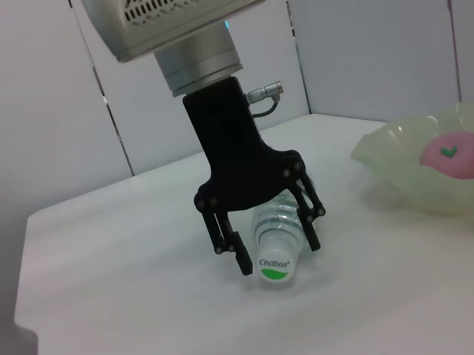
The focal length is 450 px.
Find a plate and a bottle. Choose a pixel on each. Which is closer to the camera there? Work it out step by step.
Plate: at (392, 159), depth ≈ 51.9 cm
Bottle: at (278, 237), depth ≈ 37.3 cm
Compare the depths: 37.3 < 51.9
Answer: bottle
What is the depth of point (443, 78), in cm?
62.6
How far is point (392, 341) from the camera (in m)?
0.295
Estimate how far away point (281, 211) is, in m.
0.405
